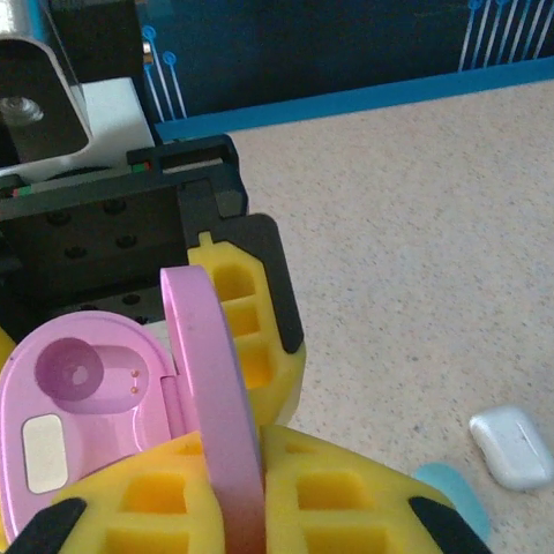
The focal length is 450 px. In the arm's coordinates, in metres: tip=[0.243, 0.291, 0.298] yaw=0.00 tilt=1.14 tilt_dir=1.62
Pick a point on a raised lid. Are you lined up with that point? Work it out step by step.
Raised lid: at (214, 381)
Spot straight below the gripper: (244, 449)
Offset right in the picture ≈ -0.002 m
Offset up in the picture ≈ 0.002 m
Picture right, in the arm's axes = (cos(yaw), sin(yaw)) = (cos(0.00), sin(0.00)) = (1.000, 0.000)
Picture up, in the arm's axes = (-sin(yaw), cos(yaw)) = (0.000, 1.000)
Move = offset right * picture right + offset up * picture up = -0.002 * (1.000, 0.000) + 0.002 * (0.000, 1.000) = (-0.002, 0.002) m
Target = tip + move = (0.243, 0.291) + (-0.002, 0.002) = (0.241, 0.293) m
Distance to move = sqrt((-0.002)^2 + 0.002^2) = 0.003 m
Lined up (within 0.02 m)? 0.003 < 0.02, so yes
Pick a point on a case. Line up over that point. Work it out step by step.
Case: at (82, 381)
Spot straight below the gripper: (244, 449)
Offset right in the picture ≈ -0.039 m
Offset up in the picture ≈ 0.017 m
Picture right, in the arm's axes = (cos(yaw), sin(yaw)) = (cos(0.00), sin(0.00)) = (1.000, 0.000)
Picture up, in the arm's axes = (-sin(yaw), cos(yaw)) = (0.000, 1.000)
Move = offset right * picture right + offset up * picture up = -0.039 * (1.000, 0.000) + 0.017 * (0.000, 1.000) = (-0.039, 0.017) m
Target = tip + move = (0.243, 0.291) + (-0.039, 0.017) = (0.204, 0.308) m
Distance to move = sqrt((-0.039)^2 + 0.017^2) = 0.043 m
Already lined up (within 0.02 m)? 0.043 >= 0.02, so no
